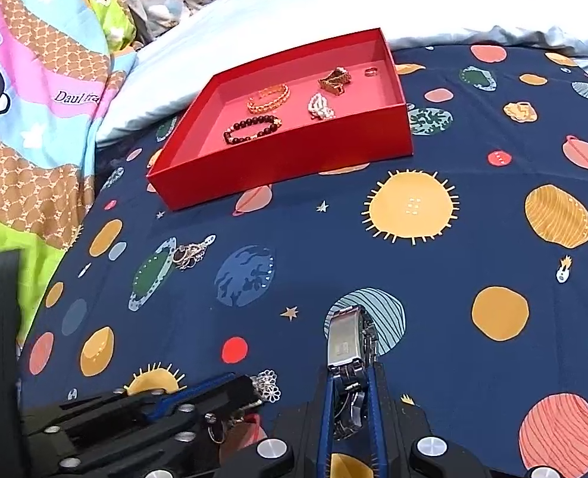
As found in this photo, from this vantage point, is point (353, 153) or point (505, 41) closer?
point (353, 153)

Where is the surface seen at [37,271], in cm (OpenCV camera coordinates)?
(-38.0, 3.1, 44.5)

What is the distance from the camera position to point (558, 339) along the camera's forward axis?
0.157m

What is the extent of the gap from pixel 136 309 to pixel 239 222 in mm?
117

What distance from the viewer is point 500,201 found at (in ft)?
0.759

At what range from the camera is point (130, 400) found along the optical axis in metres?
0.163

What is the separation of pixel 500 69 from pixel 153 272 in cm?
43.5

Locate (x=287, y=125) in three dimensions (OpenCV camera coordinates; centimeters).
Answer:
(-1.0, -12.6, 39.8)

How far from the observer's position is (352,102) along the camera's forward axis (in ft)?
1.273

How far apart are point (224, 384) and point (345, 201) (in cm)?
16.6

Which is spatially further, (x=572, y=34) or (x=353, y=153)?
(x=572, y=34)

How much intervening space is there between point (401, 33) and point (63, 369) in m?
0.552

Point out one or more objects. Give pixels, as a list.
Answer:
- silver metal-band watch [346, 341]

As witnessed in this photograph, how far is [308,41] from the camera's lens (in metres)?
0.496

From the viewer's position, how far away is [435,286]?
0.685ft

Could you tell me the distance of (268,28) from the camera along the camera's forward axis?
0.624 metres

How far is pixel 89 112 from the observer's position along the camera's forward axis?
0.613 metres

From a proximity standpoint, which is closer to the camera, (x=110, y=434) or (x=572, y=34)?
(x=110, y=434)
